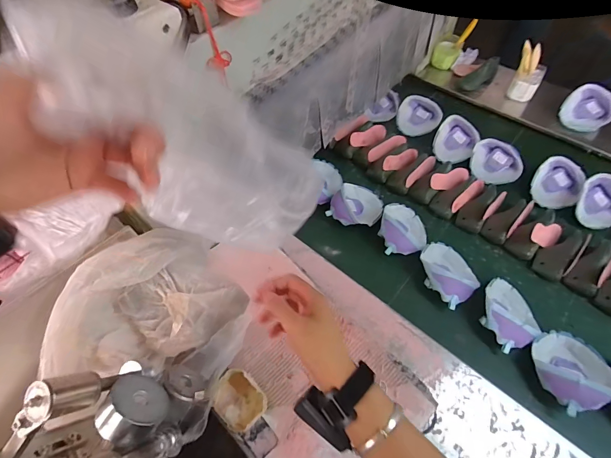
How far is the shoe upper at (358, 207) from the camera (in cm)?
86.7
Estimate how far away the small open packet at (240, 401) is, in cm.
61.0
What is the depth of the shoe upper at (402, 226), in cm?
82.0
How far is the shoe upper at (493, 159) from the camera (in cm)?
92.5
